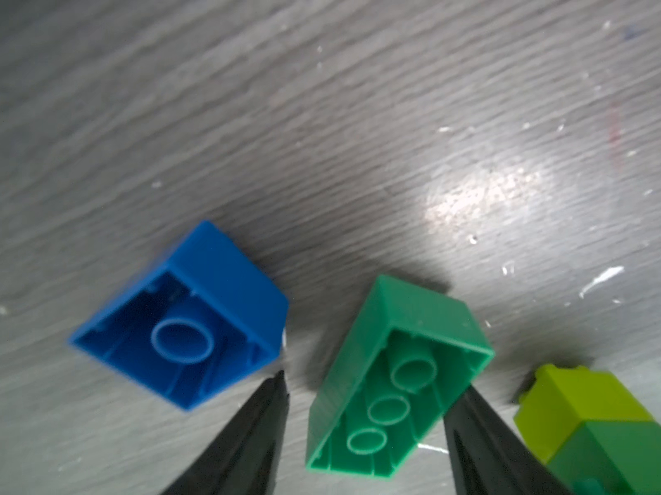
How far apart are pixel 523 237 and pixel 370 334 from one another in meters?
0.05

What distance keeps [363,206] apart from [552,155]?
0.171 ft

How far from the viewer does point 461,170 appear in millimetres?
69

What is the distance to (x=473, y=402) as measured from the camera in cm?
7.3

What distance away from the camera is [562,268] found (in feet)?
0.28

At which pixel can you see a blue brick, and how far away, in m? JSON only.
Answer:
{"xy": [188, 317], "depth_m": 0.064}

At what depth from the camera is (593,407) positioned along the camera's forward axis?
90 millimetres

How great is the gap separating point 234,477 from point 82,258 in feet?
0.21

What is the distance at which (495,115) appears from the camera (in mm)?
63

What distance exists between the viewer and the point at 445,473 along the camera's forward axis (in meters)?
0.14

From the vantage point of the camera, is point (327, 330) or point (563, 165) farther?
point (327, 330)

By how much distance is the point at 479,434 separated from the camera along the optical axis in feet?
0.22

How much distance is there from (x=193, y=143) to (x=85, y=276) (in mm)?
49

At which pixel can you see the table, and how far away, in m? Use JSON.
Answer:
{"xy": [342, 128], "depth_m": 0.065}

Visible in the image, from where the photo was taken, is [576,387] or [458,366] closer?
[458,366]

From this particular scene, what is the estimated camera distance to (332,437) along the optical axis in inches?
3.66

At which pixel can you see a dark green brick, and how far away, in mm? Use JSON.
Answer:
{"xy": [394, 386], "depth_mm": 77}

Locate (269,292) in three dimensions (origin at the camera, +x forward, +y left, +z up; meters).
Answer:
(0.077, 0.016, -0.011)

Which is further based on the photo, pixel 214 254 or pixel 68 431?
pixel 68 431

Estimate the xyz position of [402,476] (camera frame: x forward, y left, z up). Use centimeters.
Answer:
(14.3, -3.8, -11.1)
